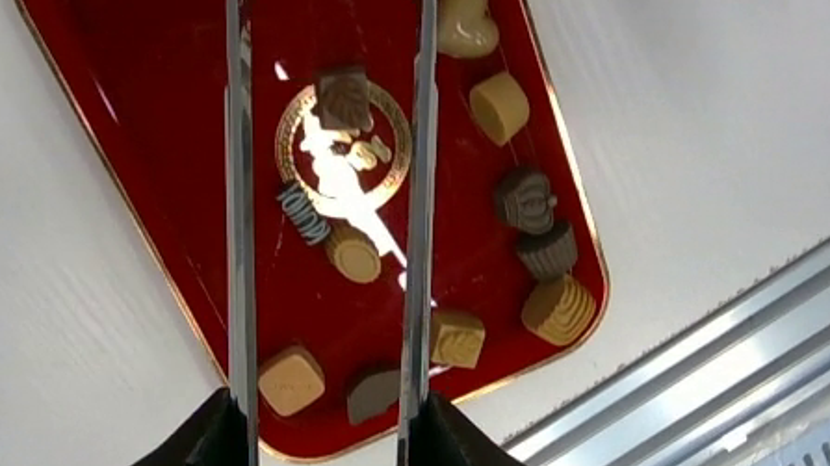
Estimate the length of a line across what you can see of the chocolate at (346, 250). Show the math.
Physical size ≈ 2.6 cm
Opposite edges: (331, 234), (375, 279)
Apparent size = √((375 − 331)² + (279 − 234)²) = 63 px
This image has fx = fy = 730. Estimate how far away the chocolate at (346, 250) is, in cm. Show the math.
Depth = focal length × physical size ÷ apparent size = 730 × 2.6 ÷ 63 = 30.1 cm
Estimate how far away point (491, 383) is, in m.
0.32
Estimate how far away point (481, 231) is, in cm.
31.4
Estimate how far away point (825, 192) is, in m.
0.33
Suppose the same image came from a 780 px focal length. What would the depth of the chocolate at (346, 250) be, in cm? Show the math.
Depth = focal length × physical size ÷ apparent size = 780 × 2.6 ÷ 63 = 32.2 cm
